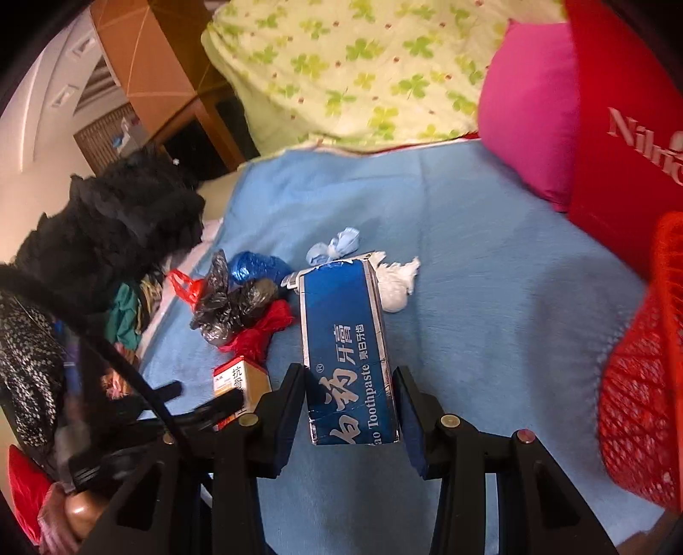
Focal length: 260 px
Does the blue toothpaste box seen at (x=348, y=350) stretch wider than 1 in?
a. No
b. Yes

b. Yes

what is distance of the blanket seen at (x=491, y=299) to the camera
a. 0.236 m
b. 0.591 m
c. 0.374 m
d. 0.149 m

a. 0.236 m

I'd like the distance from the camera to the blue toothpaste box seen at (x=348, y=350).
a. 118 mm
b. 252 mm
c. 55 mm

a. 118 mm

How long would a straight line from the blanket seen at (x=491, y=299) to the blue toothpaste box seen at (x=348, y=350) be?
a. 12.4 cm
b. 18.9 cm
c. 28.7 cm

b. 18.9 cm

